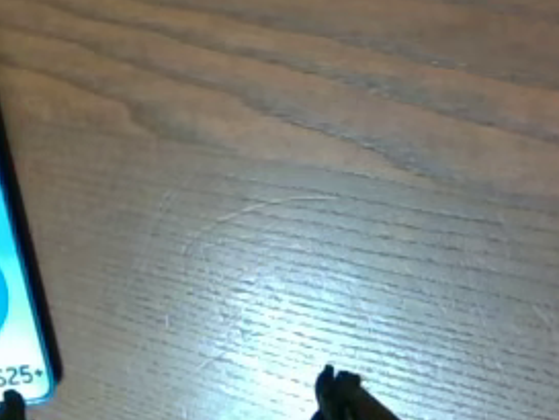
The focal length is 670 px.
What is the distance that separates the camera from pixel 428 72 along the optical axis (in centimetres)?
21.3

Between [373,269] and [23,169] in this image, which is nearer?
[373,269]

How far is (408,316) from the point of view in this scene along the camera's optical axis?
234 millimetres

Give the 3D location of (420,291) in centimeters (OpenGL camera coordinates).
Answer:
(4.5, -2.7, -23.1)

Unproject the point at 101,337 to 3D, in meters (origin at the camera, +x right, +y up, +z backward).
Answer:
(-0.075, -0.053, -0.271)

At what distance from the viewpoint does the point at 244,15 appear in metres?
0.223

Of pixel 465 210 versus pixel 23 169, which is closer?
pixel 465 210

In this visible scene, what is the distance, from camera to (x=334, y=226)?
0.233 metres

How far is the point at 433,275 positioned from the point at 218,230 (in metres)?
0.074

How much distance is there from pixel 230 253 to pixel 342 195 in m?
0.047

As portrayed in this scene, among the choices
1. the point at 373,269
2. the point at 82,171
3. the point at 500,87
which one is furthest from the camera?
the point at 82,171

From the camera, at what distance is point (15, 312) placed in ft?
0.887

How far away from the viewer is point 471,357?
0.760 feet

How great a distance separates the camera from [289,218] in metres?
0.236

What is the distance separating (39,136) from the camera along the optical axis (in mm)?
255

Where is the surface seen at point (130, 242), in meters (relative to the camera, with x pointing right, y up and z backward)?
(-0.059, -0.013, -0.256)

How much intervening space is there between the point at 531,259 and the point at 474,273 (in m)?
0.017

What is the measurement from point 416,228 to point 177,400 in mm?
119

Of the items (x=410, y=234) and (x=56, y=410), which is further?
(x=56, y=410)

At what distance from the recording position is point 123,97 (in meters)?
0.241

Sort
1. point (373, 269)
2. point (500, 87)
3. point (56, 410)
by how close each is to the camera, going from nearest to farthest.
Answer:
point (500, 87) < point (373, 269) < point (56, 410)

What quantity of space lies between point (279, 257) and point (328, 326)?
0.098 ft

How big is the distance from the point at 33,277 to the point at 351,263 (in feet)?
0.441
